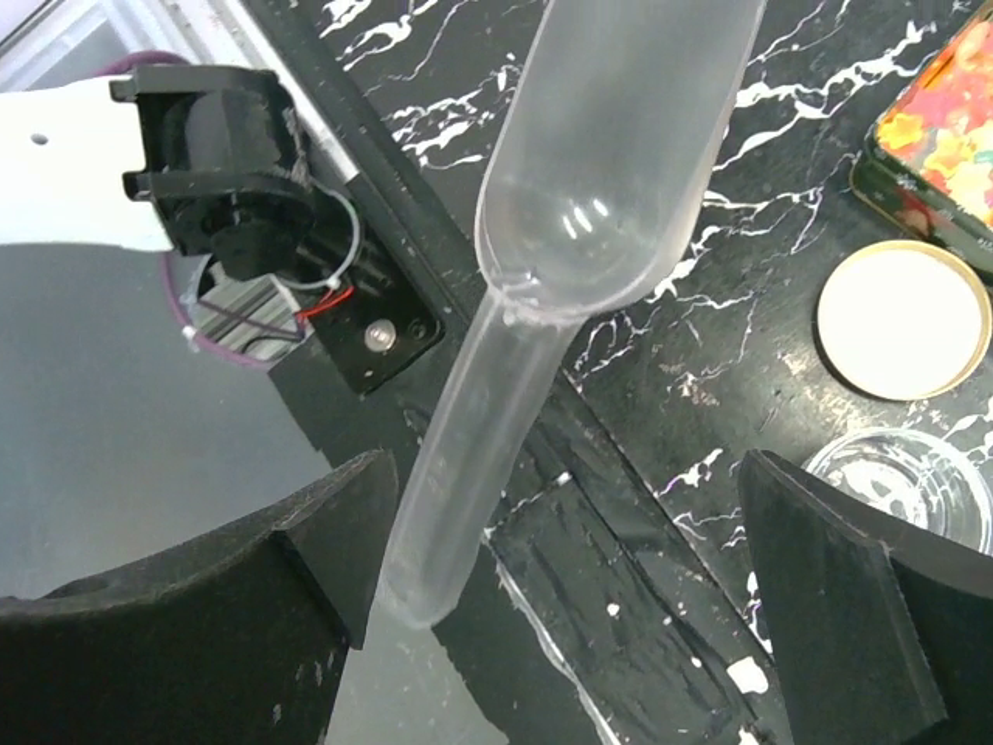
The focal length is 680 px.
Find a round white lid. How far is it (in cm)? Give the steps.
Location: (905, 317)
Endpoints: (904, 241), (904, 399)
Span in the image = 399 − 241 = 158 px
True span ≈ 8.6 cm
Distance from the camera = focal length × true span ÷ span in the image = 680 × 8.6 ÷ 158 = 37.0 cm
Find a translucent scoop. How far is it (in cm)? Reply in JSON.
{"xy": [590, 202], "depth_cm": 17.8}
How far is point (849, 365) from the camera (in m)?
0.361
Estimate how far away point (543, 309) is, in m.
0.178
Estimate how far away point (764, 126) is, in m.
0.390
